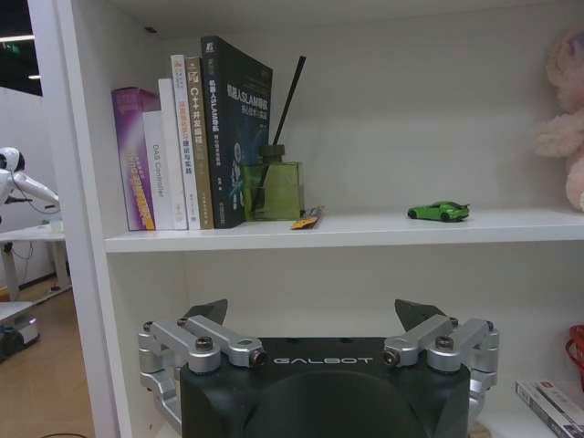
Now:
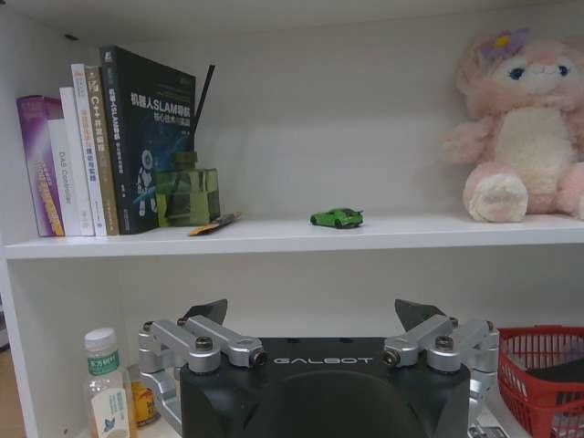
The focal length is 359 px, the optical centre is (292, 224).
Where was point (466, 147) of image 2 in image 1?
[565, 140]
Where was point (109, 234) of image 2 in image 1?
[203, 227]
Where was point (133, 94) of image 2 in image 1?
[229, 85]
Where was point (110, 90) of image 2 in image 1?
[211, 81]
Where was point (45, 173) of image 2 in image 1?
[137, 166]
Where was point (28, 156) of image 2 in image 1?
[121, 149]
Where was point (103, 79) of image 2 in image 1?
[203, 70]
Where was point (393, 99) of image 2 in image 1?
[476, 92]
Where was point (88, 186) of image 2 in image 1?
[183, 179]
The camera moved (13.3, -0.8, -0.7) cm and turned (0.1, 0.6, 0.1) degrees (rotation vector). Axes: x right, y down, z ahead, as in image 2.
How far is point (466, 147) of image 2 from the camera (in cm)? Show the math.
Match in image 1: (565, 140)
Lens distortion: small
Without the rotation = (565, 140) rotated by (-0.1, -0.6, -0.1) degrees = (559, 141)
Parallax in x = 559 − 466 = 93 px
Pixels from centre = 559 − 292 = 267 px
Depth = (focal length × move right − pixels from centre × move ahead) / parallax = (359 × 13.3 − 267 × (-0.7)) / 93 = (4774.7 − (-186.9)) / 93 = 4961.6 / 93 = 53.4 cm
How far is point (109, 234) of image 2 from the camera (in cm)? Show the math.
Match in image 1: (203, 227)
Lens distortion: small
Without the rotation = (203, 227) rotated by (-0.1, -0.6, -0.1) degrees = (199, 228)
Parallax in x = 199 − 109 = 90 px
Pixels from centre = 199 − 292 = -93 px
Depth = (focal length × move right − pixels from centre × move ahead) / parallax = (359 × 13.3 − (-93) × (-0.7)) / 90 = (4774.7 − 65.1) / 90 = 4709.6 / 90 = 52.3 cm
